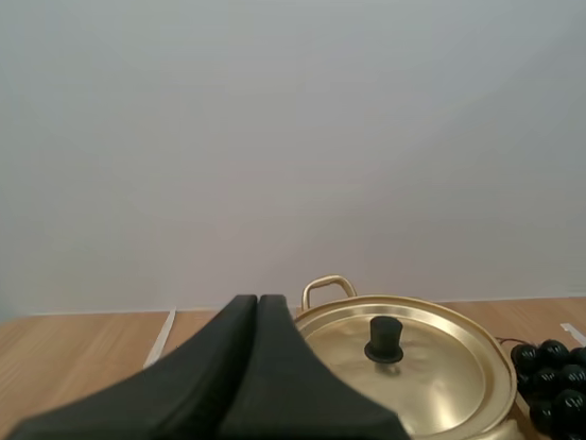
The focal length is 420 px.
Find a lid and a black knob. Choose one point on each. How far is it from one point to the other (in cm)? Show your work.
Lid: at (415, 355), depth ≈ 29.5 cm
Black knob: at (384, 350), depth ≈ 28.7 cm
Difference in the image plane ≈ 2.5 cm
Depth difference = 29.5 - 28.7 = 0.8 cm
Distance = √(difference in the image plane² + depth difference²) = √(2.5² + 0.8²) = 2.6 cm
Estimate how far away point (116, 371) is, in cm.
40.4
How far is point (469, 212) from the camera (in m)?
0.479
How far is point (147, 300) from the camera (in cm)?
50.6
